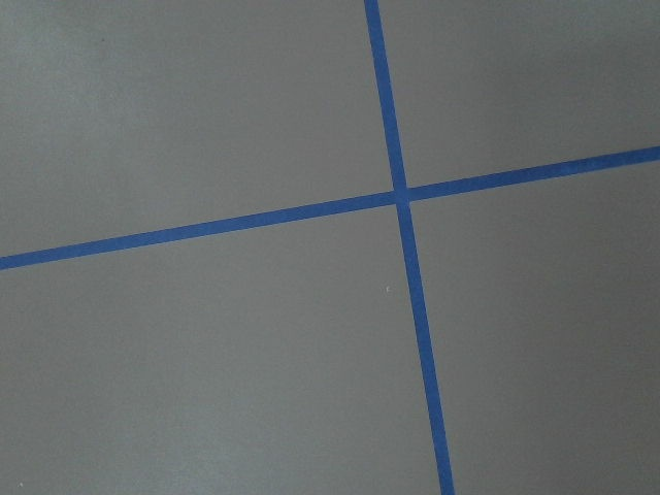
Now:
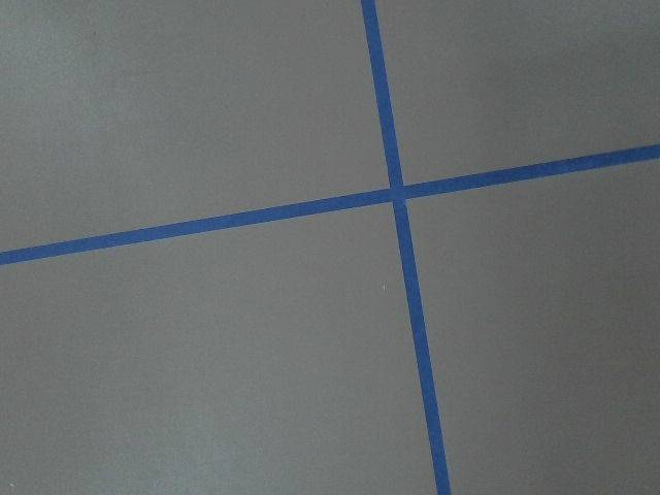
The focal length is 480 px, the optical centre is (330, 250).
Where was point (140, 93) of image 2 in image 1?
[147, 98]
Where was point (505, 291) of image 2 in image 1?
[509, 292]
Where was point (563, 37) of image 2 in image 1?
[565, 40]
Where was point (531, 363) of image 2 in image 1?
[535, 364]
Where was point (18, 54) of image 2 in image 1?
[27, 60]
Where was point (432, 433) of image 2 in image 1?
[436, 434]
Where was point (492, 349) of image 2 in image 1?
[496, 350]
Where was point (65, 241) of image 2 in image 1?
[73, 244]
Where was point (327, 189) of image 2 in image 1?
[331, 191]
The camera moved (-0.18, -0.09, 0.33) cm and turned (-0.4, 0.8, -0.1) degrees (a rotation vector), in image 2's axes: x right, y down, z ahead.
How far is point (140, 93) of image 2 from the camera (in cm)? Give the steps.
Match in image 1: (147, 98)
Lens distortion: small
Corrected for the turn = (147, 98) rotated by (0.4, -0.8, 0.1) degrees = (139, 93)
Shift in x = 139 - 140 = -1 px, too small to triangulate
Estimated depth ≈ 36.6 cm
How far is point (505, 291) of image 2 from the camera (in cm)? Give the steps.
Match in image 1: (509, 292)
Lens distortion: small
Corrected for the turn = (509, 292) rotated by (0.4, -0.8, 0.1) degrees = (501, 289)
Shift in x = 501 - 505 = -4 px, too small to triangulate
Estimated depth ≈ 34.9 cm
